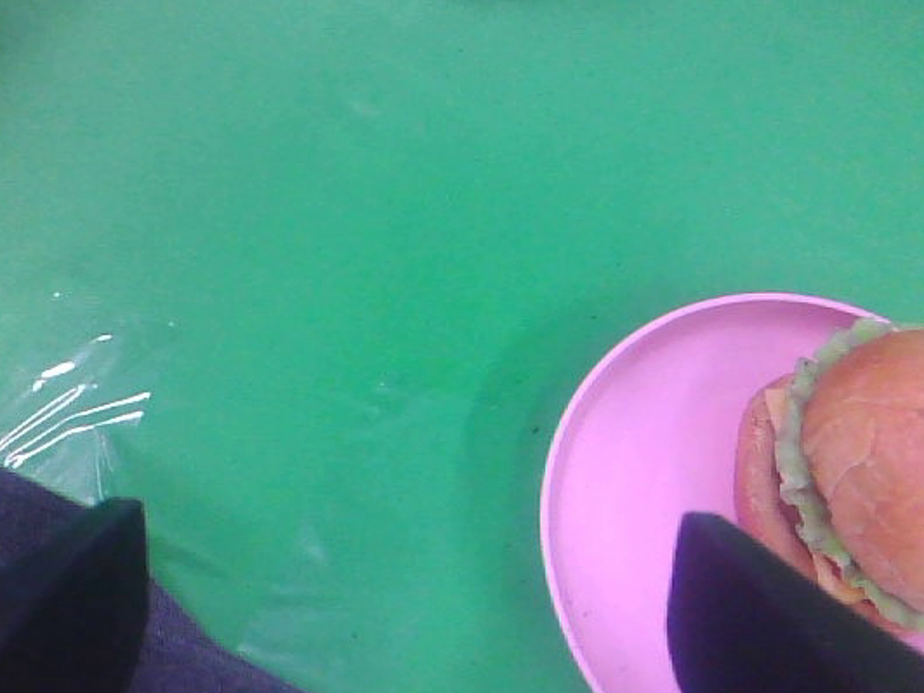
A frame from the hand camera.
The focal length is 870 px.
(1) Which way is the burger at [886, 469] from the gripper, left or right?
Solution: right
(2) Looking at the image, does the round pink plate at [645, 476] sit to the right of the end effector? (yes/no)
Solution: Yes
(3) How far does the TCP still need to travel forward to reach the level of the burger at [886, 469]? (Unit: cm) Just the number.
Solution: 14.0
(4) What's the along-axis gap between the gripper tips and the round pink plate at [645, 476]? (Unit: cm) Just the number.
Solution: 21.5
